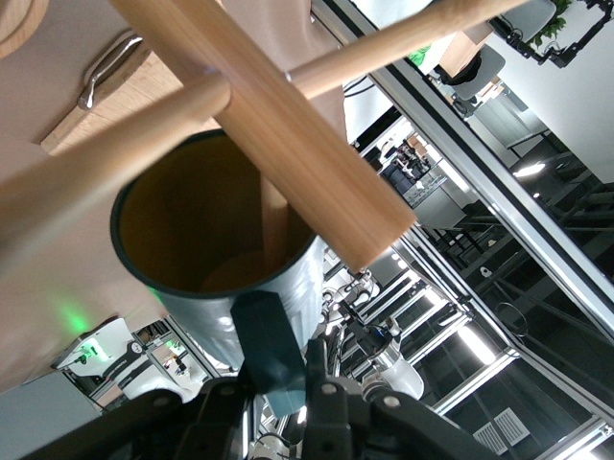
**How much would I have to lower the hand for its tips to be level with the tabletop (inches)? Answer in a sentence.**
I'd estimate 12.2 inches.

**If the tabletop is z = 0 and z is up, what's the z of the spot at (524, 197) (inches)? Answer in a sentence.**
Its height is 15.7 inches.

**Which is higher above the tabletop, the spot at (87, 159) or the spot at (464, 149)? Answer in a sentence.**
It's the spot at (464, 149).

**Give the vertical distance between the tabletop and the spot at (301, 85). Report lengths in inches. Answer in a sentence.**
Its height is 9.4 inches.

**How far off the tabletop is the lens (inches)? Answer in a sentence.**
The camera is at 11.0 inches.

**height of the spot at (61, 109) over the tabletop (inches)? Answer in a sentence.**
It's 0.0 inches up.

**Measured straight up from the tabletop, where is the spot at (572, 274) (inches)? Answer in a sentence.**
It's 20.2 inches up.

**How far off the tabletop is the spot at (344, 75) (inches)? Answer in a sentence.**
Its height is 9.6 inches.

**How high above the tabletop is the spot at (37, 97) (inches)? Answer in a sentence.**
Its height is 0.0 inches.

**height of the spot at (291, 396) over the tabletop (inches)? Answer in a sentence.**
Its height is 12.2 inches.

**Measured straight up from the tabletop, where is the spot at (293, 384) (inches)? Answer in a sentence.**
Its height is 12.0 inches.

